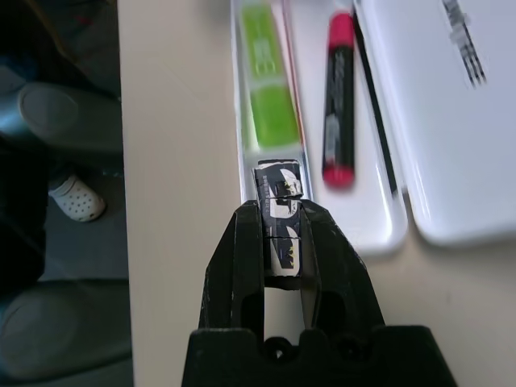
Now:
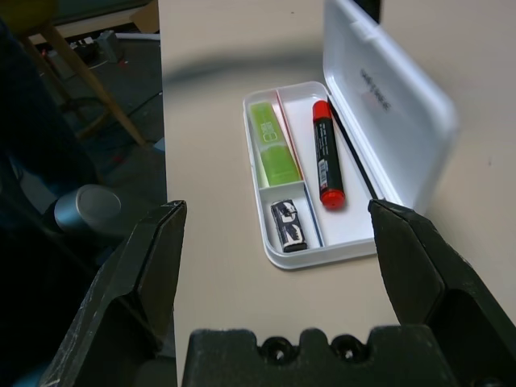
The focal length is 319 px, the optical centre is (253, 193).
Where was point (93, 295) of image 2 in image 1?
on the gripper
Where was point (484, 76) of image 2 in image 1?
out of view
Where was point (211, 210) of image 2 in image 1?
[180, 170]
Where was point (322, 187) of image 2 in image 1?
[326, 159]
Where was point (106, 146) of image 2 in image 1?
[67, 0]
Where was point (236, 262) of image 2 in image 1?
[208, 249]
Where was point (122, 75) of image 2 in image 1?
out of view
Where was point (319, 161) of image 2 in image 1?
[328, 117]
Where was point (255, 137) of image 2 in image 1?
[245, 63]
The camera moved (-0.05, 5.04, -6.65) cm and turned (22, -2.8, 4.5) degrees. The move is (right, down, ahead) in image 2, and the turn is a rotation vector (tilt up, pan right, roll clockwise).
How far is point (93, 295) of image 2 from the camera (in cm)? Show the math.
In image 1: it moves with the camera, so can't triangulate
Estimated depth ≈ 7.4 cm
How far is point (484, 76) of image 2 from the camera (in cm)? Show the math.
In image 1: out of view, so can't triangulate
Estimated depth ≈ 31.6 cm
